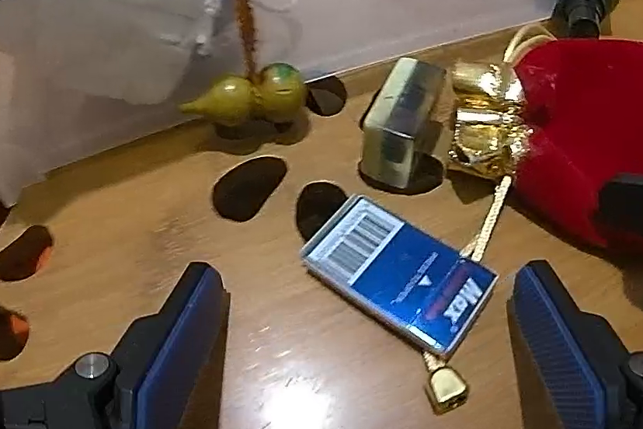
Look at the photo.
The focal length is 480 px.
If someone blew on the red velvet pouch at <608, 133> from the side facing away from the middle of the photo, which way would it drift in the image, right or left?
left
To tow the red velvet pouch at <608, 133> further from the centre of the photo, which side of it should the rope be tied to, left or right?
right
